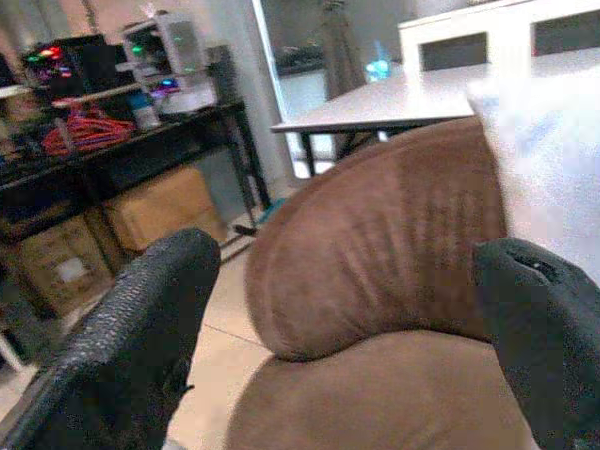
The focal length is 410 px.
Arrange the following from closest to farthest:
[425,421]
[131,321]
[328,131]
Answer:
[131,321] → [425,421] → [328,131]

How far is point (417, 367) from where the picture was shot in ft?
2.161

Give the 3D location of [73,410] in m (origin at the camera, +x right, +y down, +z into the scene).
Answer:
(-0.034, 0.028, 0.062)

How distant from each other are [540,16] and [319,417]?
3.902 feet

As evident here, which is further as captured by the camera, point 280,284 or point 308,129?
point 308,129

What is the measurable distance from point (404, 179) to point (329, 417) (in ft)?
1.344

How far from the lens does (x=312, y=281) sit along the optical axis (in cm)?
71.0

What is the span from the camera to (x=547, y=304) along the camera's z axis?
70 mm

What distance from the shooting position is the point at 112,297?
0.226 ft

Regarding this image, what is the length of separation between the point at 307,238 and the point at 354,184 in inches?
5.21

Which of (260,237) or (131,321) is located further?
(260,237)

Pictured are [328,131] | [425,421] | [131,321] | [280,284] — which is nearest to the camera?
[131,321]

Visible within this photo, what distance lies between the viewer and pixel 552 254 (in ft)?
0.270

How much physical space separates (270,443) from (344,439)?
115 millimetres

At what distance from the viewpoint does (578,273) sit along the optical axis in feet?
0.245

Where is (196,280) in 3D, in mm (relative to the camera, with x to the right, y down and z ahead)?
(-22, 12, 87)

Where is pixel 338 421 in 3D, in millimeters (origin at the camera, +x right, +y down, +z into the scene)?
(56, 288, 593)

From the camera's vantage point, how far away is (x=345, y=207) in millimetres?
726

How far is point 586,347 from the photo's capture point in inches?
2.44

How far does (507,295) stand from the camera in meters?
0.081

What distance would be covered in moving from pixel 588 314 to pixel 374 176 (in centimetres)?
68.4

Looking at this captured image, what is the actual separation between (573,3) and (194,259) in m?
1.357

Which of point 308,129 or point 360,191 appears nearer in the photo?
point 360,191
